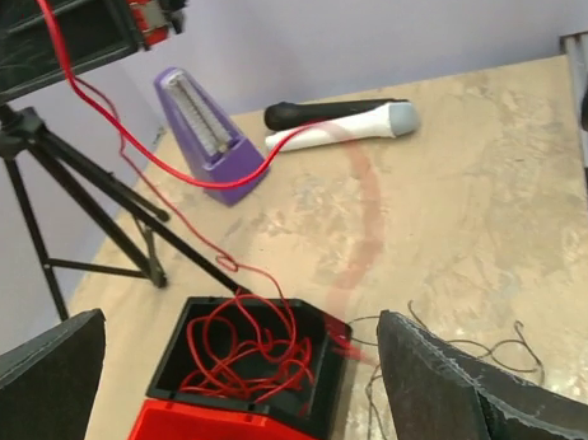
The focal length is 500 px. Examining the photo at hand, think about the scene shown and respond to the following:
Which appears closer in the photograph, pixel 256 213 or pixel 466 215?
pixel 466 215

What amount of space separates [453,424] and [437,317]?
442 millimetres

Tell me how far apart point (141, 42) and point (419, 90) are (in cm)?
65.7

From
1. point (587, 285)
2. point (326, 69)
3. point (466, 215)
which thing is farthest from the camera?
point (326, 69)

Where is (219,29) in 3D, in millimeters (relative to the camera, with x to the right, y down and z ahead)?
(-127, -320, 843)

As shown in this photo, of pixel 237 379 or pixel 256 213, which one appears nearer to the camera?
pixel 237 379

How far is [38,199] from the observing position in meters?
0.76

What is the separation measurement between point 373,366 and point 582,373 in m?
0.18

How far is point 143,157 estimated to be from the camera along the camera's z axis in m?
0.98

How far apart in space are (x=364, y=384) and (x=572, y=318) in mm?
202

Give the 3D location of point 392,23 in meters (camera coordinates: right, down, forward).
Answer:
(0.147, -0.295, 0.765)

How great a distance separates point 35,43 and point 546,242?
50.2cm

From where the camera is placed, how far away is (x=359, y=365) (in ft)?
1.66

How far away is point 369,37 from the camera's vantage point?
0.79 metres

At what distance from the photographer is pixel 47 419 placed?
0.337ft

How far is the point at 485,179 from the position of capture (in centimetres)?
61.4

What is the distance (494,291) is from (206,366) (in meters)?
0.32

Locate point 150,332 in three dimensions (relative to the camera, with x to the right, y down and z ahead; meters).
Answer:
(-0.191, 0.150, 0.643)

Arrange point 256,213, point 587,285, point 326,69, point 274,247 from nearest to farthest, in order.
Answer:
point 587,285, point 274,247, point 256,213, point 326,69

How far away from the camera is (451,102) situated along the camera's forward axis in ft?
2.41

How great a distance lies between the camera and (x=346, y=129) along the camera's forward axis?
0.74 metres

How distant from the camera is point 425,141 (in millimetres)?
699

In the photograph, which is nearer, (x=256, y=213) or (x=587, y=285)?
(x=587, y=285)
